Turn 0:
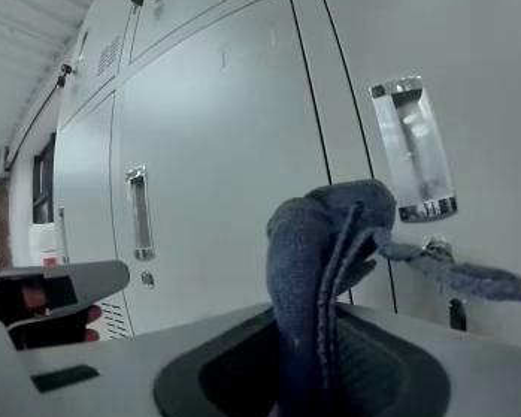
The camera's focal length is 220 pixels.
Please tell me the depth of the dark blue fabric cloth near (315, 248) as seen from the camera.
From the viewpoint of this photo, the dark blue fabric cloth near (315, 248) is 8.8 cm away.
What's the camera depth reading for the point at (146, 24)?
The z-distance from the camera to the point at (146, 24) is 28.9 cm.
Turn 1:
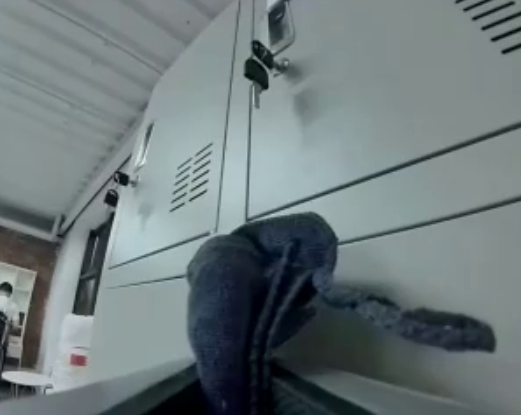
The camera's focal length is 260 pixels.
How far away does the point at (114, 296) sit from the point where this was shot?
The depth at the point at (114, 296) is 30.5 cm.
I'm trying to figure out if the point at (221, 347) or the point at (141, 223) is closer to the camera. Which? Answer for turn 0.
For the point at (221, 347) versus the point at (141, 223), closer to the camera is the point at (221, 347).
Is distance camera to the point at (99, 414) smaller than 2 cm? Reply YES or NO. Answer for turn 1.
NO
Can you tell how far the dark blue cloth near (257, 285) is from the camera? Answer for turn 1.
The dark blue cloth near (257, 285) has a depth from the camera of 9.2 cm.
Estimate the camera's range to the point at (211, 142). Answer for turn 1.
The distance between the lens and the point at (211, 142) is 26.4 cm.
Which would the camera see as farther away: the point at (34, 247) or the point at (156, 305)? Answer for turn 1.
Between the point at (34, 247) and the point at (156, 305), the object deeper in the scene is the point at (34, 247).
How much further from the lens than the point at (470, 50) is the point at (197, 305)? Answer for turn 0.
Taking the point at (470, 50) as the reference, the point at (197, 305) is farther away by 12.2 cm.
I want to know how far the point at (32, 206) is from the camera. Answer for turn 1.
The photo places the point at (32, 206) at a depth of 335.6 cm.
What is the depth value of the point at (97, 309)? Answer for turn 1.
The estimated depth of the point at (97, 309) from the camera is 33.9 cm.
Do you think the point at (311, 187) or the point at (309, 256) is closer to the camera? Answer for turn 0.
Of the point at (311, 187) and the point at (309, 256), the camera is closer to the point at (309, 256).
